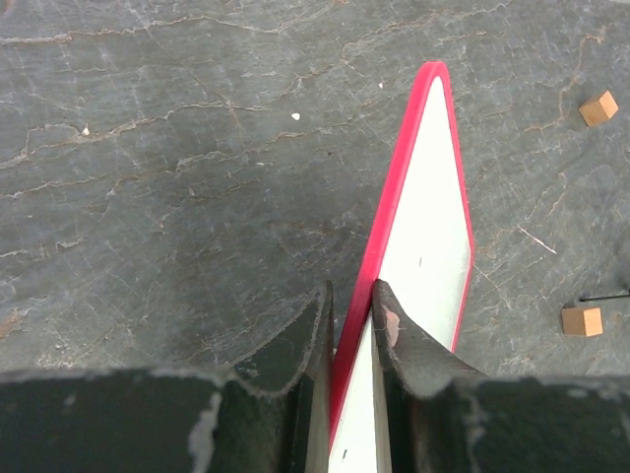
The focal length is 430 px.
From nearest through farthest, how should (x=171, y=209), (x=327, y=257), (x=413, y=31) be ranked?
(x=171, y=209), (x=327, y=257), (x=413, y=31)

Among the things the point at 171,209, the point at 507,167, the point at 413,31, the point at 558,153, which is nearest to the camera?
the point at 171,209

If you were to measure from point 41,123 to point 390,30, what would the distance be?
0.312 m

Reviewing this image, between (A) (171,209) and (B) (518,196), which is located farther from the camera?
(B) (518,196)

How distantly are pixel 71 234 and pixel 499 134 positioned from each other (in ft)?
1.377

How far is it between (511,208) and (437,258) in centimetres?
26.7

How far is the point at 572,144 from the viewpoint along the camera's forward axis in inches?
20.13

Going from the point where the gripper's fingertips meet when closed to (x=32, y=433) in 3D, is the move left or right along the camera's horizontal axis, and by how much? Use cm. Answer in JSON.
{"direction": "left", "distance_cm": 3.4}

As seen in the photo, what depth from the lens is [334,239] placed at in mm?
371

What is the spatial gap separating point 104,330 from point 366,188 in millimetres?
234

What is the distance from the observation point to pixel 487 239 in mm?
437

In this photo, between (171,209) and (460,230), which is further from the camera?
(171,209)

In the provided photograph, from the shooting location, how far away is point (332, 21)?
1.298ft

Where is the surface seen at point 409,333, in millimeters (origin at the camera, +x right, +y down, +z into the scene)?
(21, 22, 94)

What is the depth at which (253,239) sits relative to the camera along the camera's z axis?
345 millimetres

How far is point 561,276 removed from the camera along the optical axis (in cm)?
47.5

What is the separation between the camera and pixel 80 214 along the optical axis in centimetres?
30.3

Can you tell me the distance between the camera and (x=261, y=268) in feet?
1.130

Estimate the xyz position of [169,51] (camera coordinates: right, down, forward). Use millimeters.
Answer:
(-110, -142, 338)

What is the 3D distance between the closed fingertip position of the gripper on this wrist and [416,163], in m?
0.057

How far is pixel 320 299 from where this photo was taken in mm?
125

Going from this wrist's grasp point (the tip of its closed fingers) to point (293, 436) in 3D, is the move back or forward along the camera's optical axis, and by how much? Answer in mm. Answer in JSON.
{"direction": "back", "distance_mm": 98}

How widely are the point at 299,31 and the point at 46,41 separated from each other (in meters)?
0.191

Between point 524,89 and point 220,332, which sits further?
point 524,89

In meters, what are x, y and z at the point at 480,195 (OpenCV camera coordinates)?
(0.179, -0.044, 0.442)

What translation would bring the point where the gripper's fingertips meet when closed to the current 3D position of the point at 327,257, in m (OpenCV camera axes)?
(-0.002, -0.001, 0.218)

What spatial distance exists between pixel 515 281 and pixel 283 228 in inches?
10.54
